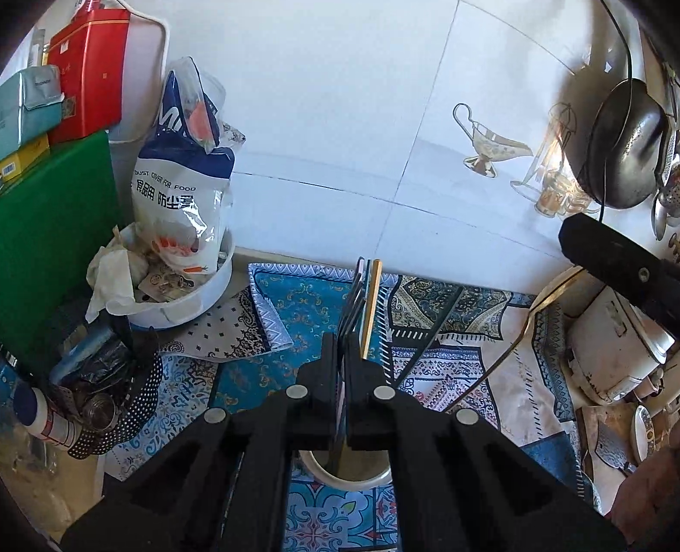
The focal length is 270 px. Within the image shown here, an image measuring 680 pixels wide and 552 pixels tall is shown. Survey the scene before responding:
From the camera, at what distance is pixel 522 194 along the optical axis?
30.6cm

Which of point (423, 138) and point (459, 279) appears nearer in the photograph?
point (423, 138)

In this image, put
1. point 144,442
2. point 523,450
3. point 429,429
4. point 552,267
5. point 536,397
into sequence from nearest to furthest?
point 429,429
point 144,442
point 523,450
point 536,397
point 552,267

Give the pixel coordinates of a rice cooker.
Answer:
[609,341]

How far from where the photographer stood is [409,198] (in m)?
0.33

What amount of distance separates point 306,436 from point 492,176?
14.28 inches

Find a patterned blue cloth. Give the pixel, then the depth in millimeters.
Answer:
(272, 306), 371 millimeters

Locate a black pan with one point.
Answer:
(621, 142)

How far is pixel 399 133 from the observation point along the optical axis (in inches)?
10.86

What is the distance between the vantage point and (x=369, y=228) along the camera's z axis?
369 millimetres

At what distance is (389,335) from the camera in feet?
1.30

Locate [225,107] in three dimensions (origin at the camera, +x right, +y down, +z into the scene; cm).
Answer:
(-14.1, -20.5, 25.5)

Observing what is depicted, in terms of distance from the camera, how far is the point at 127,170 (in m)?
0.29

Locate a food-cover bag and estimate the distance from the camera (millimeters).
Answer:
[181,198], 216 millimeters

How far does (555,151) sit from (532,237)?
153 millimetres

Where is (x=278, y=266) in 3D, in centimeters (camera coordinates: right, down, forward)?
(-9.1, -1.3, 38.2)

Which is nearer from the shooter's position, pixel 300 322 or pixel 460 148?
pixel 460 148

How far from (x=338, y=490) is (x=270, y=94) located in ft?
1.49

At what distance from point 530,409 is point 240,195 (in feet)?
1.90

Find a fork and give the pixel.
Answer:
[351,303]

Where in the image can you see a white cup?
(346,474)

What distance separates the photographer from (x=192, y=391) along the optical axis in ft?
0.87

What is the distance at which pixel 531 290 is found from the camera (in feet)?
1.41
